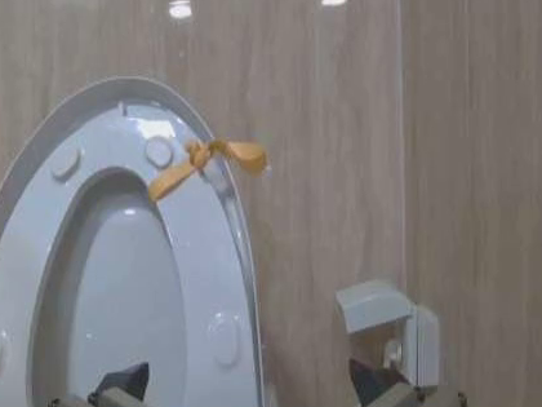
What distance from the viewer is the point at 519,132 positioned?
0.507 metres

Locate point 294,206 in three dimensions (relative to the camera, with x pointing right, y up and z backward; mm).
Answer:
(44, -4, -833)

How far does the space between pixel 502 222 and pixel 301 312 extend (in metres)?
0.398

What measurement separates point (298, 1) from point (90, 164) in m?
0.491

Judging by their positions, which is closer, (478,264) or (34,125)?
(478,264)

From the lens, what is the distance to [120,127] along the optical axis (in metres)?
0.554

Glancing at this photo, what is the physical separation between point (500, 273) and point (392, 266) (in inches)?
12.00

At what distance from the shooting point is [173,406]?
53.5 centimetres

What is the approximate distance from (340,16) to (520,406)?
58.9 cm

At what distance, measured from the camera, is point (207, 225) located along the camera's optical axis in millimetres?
513

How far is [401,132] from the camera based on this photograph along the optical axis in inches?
33.28

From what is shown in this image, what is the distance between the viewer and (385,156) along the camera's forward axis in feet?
2.764

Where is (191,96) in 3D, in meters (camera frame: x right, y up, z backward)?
(-0.158, 0.157, -0.825)

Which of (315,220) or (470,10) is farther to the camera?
(315,220)

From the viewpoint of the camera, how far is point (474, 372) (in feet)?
1.957

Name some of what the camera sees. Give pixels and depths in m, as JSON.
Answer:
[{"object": "lid", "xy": [121, 305], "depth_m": 0.546}]

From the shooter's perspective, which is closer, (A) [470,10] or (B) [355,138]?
(A) [470,10]

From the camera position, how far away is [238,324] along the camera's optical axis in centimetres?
48.1
